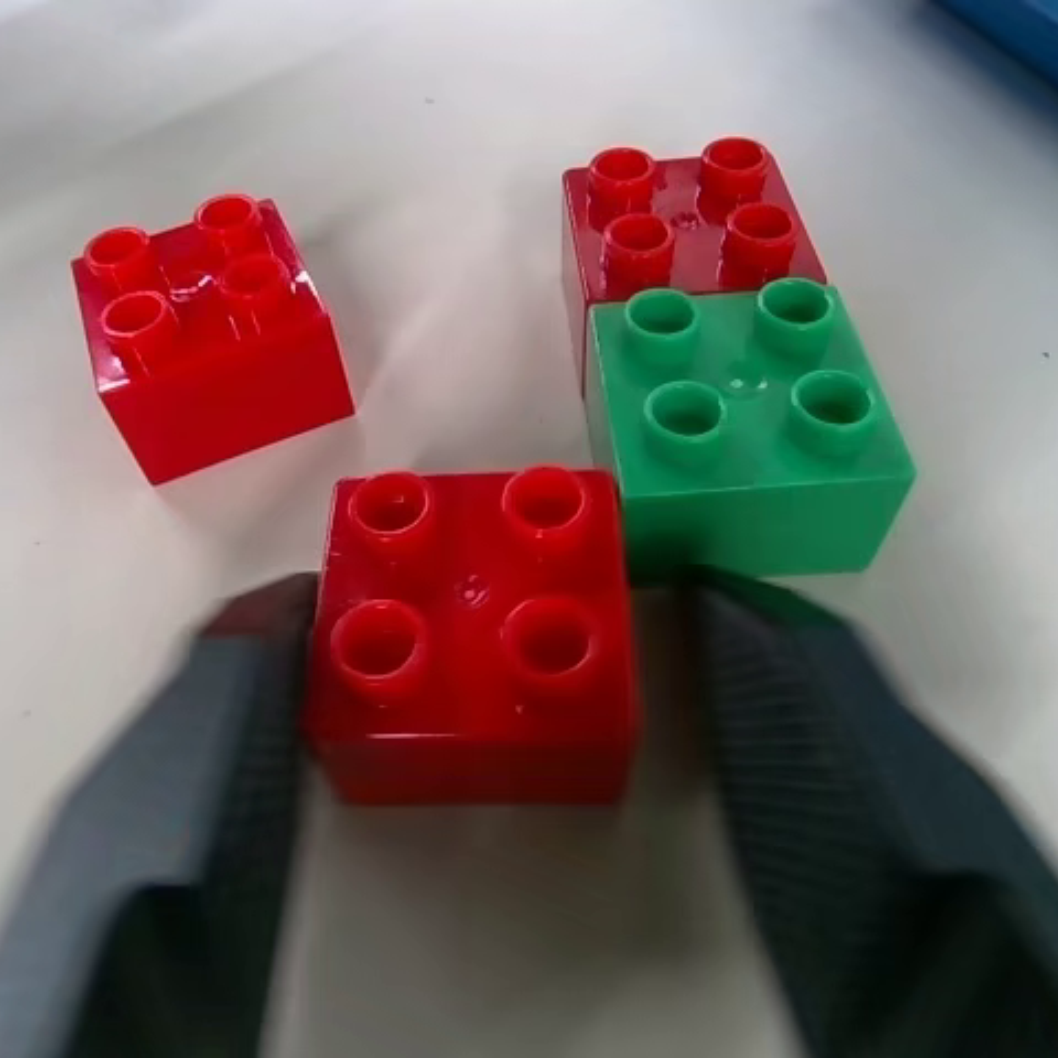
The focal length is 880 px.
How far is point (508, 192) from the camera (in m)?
0.164
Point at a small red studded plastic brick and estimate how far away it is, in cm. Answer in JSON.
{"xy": [708, 221], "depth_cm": 12.8}
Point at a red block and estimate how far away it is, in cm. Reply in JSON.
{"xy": [474, 644], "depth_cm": 8.9}
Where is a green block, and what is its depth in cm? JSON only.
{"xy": [743, 428], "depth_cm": 9.8}
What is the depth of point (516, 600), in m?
0.091
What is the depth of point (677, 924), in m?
0.087
